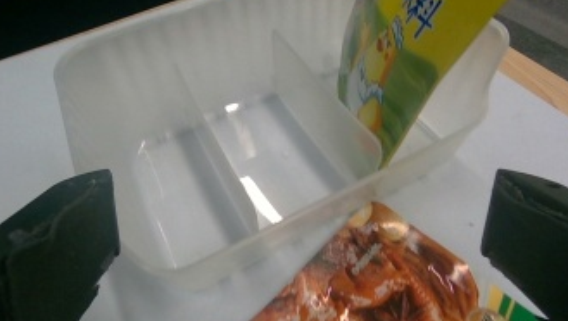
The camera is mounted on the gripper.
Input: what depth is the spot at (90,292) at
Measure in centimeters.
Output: It's roughly 7.3 cm from the lens.
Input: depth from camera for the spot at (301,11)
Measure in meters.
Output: Somewhere near 0.279 m.
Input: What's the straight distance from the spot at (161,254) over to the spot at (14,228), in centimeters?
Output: 18.3 cm or so.
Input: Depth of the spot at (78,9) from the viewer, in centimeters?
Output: Roughly 109.0 cm from the viewpoint.
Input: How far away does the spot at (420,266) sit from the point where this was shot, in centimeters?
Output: Roughly 21.8 cm from the viewpoint.
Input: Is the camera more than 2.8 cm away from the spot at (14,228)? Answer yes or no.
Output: yes
